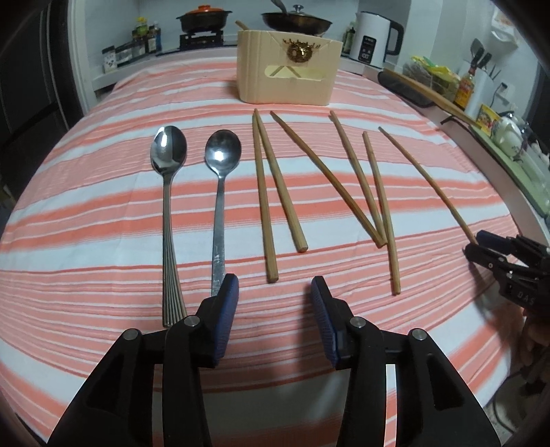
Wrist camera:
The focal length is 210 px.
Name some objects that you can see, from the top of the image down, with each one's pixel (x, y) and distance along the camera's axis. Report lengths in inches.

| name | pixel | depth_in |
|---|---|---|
| metal spoon | [168, 150] | 7.1 |
| metal spoon | [223, 153] | 7.2 |

